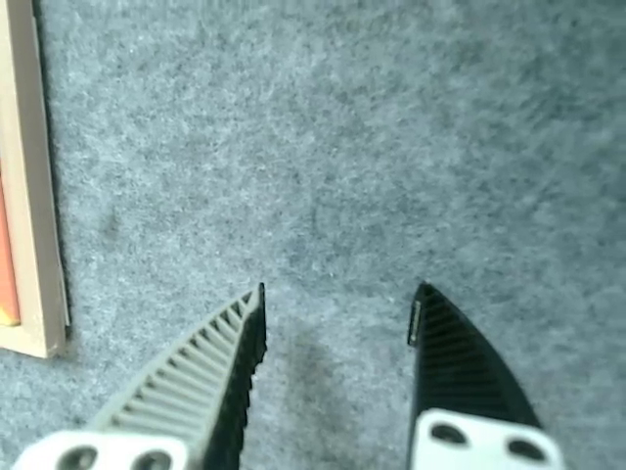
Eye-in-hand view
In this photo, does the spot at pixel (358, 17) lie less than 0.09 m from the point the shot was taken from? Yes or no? No.
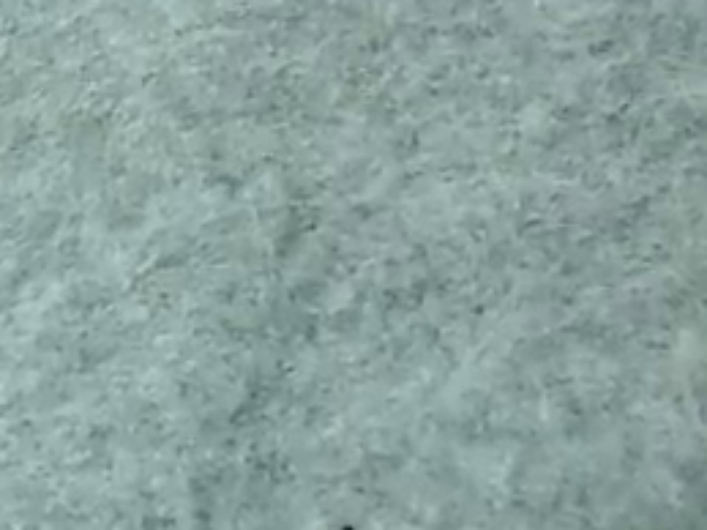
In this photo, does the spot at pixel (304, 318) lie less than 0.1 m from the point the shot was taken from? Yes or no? No.
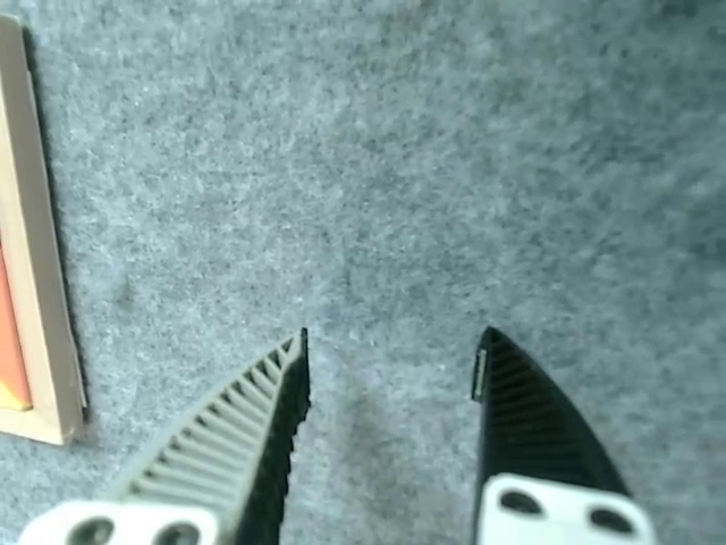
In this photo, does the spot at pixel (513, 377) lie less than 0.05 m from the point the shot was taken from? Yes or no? No.
